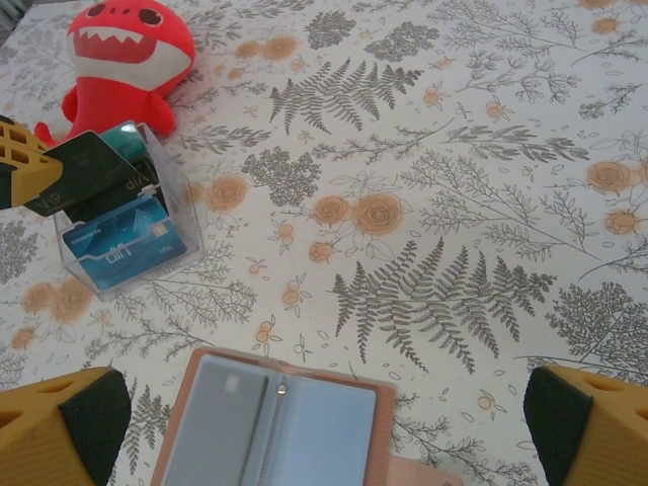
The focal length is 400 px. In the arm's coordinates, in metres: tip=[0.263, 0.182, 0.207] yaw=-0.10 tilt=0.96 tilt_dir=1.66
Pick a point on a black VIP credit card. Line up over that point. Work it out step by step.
Black VIP credit card: pixel (93, 167)
Spot straight below the gripper: (403, 426)
Error right in the image ≈ -0.210 m
Error up in the image ≈ 0.179 m
Image right, in the arm's axes = (cos(yaw), sin(yaw)) = (cos(-0.10), sin(-0.10)) = (0.995, -0.100)
Image up, in the arm's axes = (-sin(yaw), cos(yaw)) = (0.100, 0.995)
Move = error right · image right + error up · image up = -0.210 · (0.995, -0.100) + 0.179 · (0.100, 0.995) = (-0.191, 0.199) m
Goal = tip + move = (0.263, 0.182) + (-0.191, 0.199) = (0.072, 0.381) m
Length of the move = √((-0.191)² + 0.199²) = 0.276 m
Already lined up (within 0.02 m)? 0.276 ≥ 0.02, so no
